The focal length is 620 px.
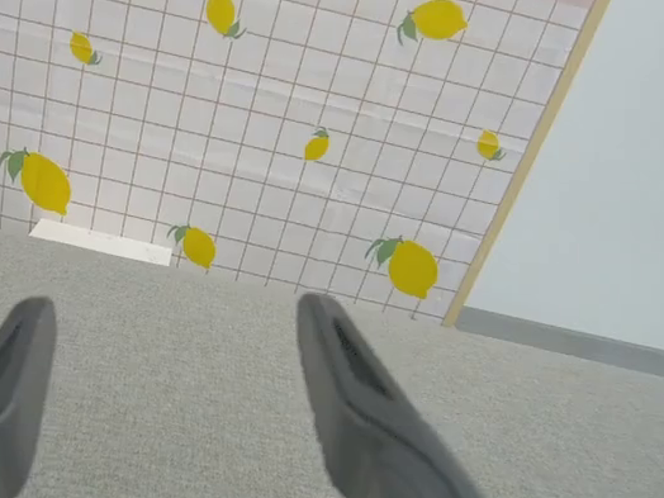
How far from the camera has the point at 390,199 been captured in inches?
38.63

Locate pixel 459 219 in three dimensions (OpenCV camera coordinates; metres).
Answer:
(0.178, -0.043, 1.011)

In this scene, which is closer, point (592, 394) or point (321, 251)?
point (592, 394)

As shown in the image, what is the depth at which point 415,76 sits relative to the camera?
3.004ft

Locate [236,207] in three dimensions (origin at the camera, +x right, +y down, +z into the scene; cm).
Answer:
(-14.4, -6.6, 94.9)

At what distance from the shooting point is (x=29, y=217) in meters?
0.901

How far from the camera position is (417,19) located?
88.6cm

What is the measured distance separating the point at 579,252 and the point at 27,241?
1.083 metres

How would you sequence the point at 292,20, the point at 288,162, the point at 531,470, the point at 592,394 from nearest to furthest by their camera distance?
the point at 531,470 → the point at 592,394 → the point at 292,20 → the point at 288,162

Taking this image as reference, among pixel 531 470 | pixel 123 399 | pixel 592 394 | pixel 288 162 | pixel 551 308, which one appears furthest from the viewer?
pixel 551 308

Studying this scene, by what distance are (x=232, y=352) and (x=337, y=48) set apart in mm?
613

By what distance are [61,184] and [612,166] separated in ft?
3.034

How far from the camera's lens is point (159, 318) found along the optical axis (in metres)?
0.377

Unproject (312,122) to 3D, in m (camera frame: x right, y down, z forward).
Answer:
(-0.031, -0.181, 0.916)

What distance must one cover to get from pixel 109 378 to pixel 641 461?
31.0cm

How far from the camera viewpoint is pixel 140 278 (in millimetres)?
420

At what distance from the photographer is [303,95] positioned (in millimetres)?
899

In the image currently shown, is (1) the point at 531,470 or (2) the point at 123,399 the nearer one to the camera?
(2) the point at 123,399

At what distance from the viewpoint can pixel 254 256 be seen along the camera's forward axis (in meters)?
0.988

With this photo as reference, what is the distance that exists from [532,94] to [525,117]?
0.031 metres

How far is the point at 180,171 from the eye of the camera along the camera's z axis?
913mm

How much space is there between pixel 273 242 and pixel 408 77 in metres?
0.299

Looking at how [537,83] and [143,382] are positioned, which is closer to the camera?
[143,382]
